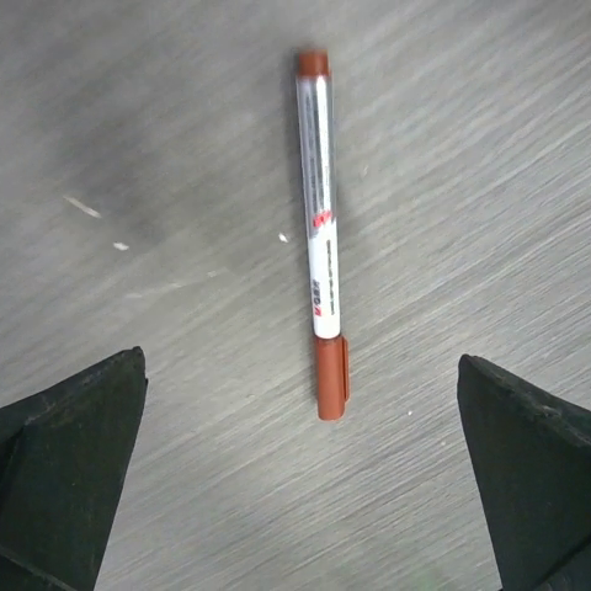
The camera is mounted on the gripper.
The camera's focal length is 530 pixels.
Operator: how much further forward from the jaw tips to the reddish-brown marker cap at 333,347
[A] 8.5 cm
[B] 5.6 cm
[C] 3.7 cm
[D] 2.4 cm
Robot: C
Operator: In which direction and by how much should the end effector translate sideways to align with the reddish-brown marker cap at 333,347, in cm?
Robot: 1.2 cm right.
